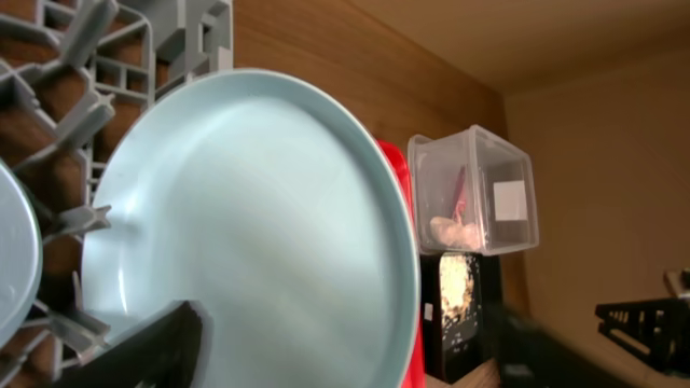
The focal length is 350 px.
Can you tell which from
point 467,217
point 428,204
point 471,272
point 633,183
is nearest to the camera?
point 467,217

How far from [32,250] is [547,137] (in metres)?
1.016

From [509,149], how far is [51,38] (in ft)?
2.007

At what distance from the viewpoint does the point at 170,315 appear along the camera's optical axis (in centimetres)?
8.1

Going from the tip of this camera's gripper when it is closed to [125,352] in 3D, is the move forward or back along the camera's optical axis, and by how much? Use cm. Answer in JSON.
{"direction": "back", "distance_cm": 3.1}

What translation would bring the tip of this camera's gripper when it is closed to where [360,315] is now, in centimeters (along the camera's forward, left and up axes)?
(5.7, -0.7, -1.9)

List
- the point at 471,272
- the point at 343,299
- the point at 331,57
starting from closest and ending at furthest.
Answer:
the point at 343,299 < the point at 331,57 < the point at 471,272

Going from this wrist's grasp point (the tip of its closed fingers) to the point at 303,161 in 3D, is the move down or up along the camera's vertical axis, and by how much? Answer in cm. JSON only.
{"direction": "up", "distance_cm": 5.0}

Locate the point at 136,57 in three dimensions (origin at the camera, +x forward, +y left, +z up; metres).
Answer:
(0.245, 0.148, 0.097)

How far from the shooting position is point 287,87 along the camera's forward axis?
0.159 m

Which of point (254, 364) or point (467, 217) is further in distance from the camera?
point (467, 217)

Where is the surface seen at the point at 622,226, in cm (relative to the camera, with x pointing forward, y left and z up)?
(79.7, -63.8, -7.3)

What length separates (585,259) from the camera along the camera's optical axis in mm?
852

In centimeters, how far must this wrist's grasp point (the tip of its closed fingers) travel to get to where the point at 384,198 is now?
6.4

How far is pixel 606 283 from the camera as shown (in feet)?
2.704

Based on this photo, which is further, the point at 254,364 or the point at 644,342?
the point at 644,342

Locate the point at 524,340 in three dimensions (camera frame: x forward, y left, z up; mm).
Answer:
(71, -37, -30)

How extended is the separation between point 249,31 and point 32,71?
0.187 metres

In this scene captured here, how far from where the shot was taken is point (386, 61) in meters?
0.524

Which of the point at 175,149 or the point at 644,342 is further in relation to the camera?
the point at 644,342

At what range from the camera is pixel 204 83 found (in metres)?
0.171

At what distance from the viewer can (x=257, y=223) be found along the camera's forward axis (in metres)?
0.178

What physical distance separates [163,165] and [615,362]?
3.484 ft

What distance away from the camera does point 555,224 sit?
89.6cm

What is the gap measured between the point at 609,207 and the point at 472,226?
0.548 m

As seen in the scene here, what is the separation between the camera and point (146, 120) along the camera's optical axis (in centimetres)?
18.1

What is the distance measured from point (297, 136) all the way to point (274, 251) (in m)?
0.057
